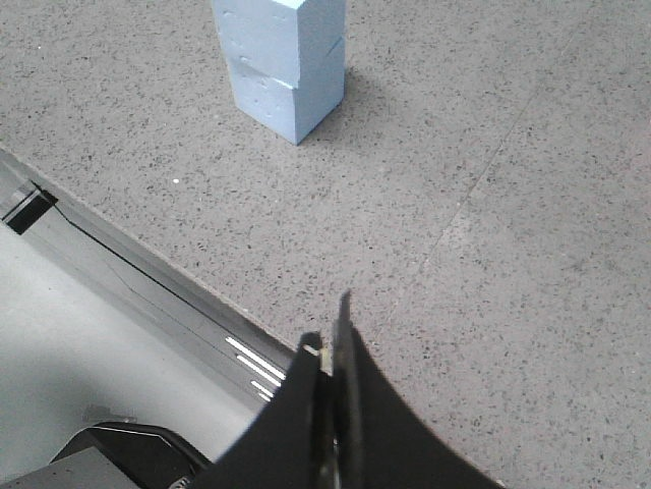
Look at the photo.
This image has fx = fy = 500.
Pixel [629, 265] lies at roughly thirteen inches from the camera.
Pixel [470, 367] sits twelve inches from the camera.
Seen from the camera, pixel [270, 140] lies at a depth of fifteen inches.
